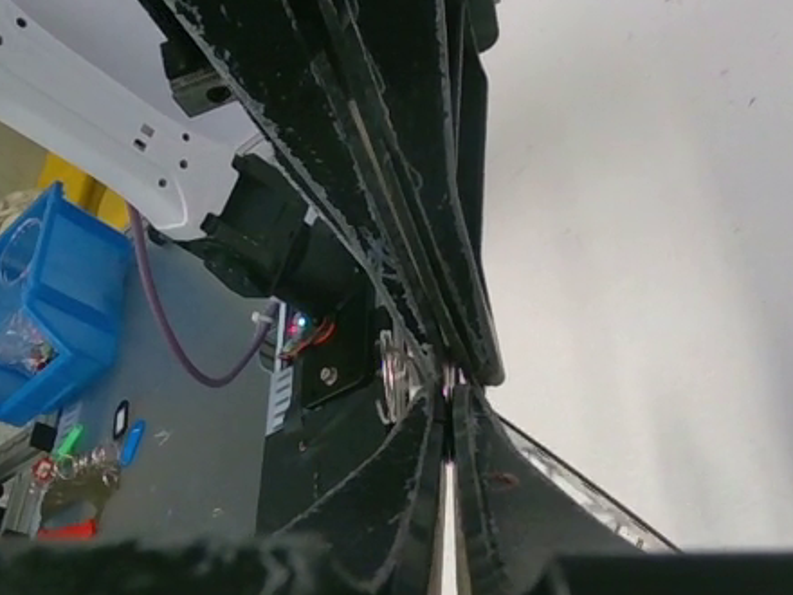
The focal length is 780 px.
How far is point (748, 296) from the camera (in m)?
0.40
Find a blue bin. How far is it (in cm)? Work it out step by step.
Pixel: (60, 256)
Edge pixels: (14, 424), (80, 210)
Span in the image = √((80 − 14)² + (424 − 210)²) = 224 px
Real span ≈ 25.8 cm
Depth = focal length × real span / span in the image = 780 × 25.8 / 224 = 89.8 cm
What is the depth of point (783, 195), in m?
0.42
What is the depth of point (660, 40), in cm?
53.5
